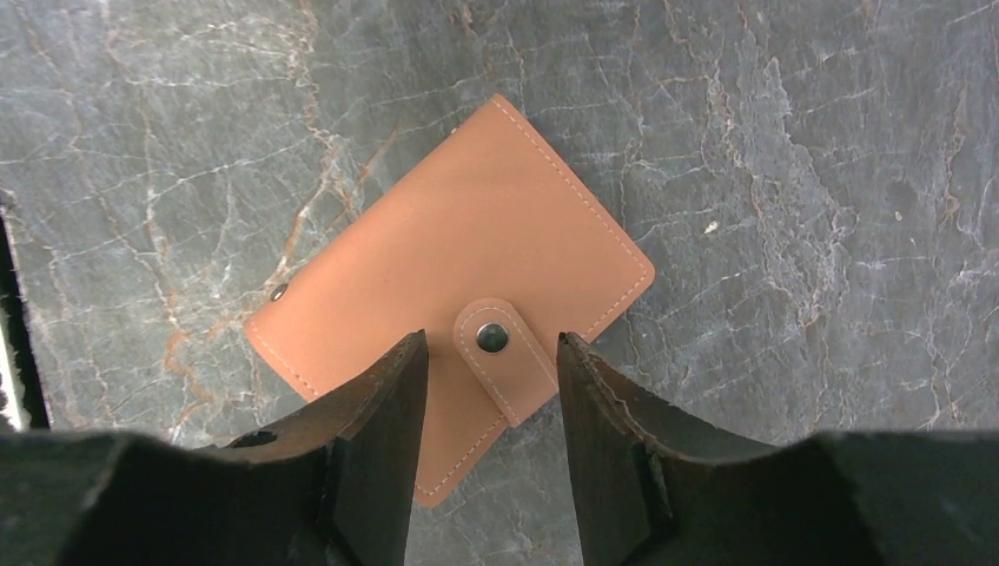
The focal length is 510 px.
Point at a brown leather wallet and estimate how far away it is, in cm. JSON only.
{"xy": [487, 247], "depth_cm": 15.2}
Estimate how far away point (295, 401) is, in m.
0.170
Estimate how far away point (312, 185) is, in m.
0.160
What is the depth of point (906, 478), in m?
0.032
